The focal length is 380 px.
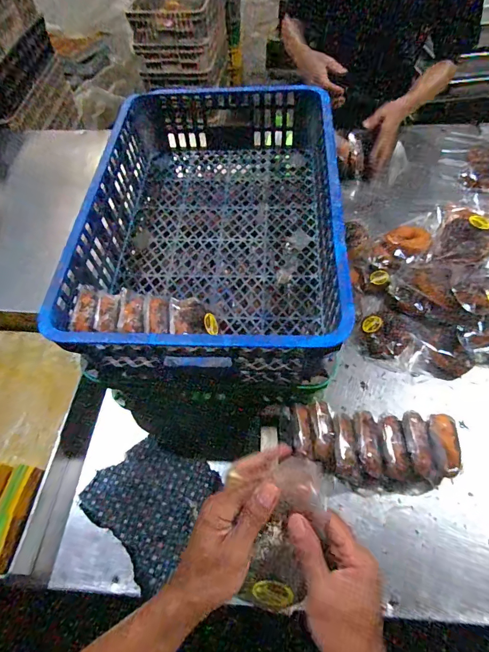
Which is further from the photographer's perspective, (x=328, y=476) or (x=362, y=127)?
(x=362, y=127)

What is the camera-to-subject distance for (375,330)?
73.5 centimetres

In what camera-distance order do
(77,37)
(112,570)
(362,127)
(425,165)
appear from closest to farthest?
(112,570), (362,127), (425,165), (77,37)

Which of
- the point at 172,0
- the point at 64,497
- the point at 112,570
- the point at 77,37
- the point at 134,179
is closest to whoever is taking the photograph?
the point at 112,570

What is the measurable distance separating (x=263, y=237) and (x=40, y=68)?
1.26 meters

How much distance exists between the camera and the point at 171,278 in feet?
2.28

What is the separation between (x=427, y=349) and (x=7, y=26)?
5.036 ft

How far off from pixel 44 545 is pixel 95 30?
270.1cm

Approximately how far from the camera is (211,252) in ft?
2.38

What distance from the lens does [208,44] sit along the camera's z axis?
182.4 cm

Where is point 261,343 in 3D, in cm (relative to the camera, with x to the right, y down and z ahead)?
(2.2, 2.3, 48.7)

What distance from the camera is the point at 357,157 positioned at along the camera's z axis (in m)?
0.95

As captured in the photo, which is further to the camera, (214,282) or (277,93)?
(277,93)

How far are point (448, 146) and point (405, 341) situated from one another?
652 mm

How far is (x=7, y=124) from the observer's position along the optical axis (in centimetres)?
124.6

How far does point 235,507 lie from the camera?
1.123 feet

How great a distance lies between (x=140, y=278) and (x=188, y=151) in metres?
0.36

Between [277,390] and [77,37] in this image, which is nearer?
[277,390]

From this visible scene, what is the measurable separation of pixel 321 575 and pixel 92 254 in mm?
541

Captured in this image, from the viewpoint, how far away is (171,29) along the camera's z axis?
68.90 inches

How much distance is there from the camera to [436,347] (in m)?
0.71

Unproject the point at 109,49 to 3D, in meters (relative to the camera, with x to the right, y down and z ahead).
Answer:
(-0.817, -1.674, 2.304)

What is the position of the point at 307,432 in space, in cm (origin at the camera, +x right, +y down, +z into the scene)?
(9.7, 16.5, 58.6)
